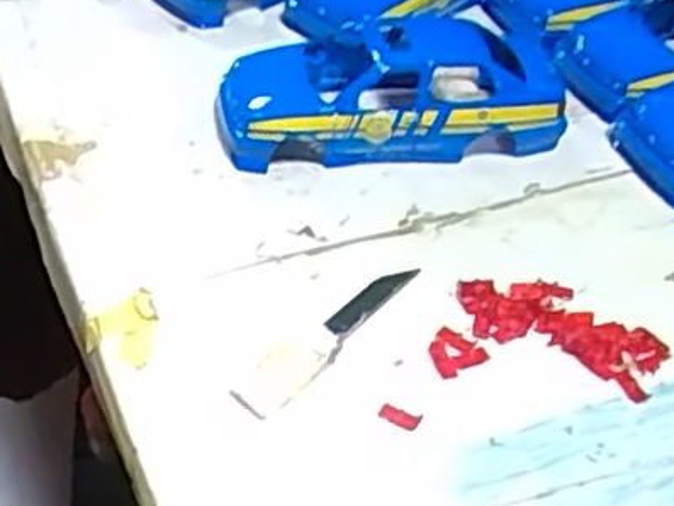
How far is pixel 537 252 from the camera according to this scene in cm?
35.8

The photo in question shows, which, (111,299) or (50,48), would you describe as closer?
(111,299)

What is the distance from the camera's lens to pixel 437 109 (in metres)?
0.371

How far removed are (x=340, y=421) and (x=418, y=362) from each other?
3.5 cm

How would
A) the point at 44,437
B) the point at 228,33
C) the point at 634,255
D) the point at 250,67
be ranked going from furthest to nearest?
the point at 44,437, the point at 228,33, the point at 250,67, the point at 634,255

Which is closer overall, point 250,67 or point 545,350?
point 545,350

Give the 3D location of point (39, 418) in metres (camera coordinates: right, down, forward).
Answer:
(-0.320, 0.178, 1.114)

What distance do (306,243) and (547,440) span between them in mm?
104

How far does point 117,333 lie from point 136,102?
0.119 m

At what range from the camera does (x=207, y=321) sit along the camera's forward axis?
32.3cm

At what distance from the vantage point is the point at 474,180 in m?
0.385

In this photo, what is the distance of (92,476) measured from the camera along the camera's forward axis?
107.3cm

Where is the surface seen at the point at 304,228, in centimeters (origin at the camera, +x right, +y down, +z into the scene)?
(-1.1, -0.8, 35.4)

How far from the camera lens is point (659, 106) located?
1.346 feet

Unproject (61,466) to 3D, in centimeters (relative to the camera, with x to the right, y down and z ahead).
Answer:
(-29.4, 22.8, 110.9)

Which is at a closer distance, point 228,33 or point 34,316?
point 228,33

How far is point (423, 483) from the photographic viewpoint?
28.5 centimetres

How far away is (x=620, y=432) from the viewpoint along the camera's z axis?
0.997 feet

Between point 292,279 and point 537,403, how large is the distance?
0.087 metres

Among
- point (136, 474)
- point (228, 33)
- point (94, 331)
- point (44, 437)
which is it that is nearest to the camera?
point (136, 474)

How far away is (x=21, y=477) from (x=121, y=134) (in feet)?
2.719

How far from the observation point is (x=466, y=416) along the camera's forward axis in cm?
30.4

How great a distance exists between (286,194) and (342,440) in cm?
10.7
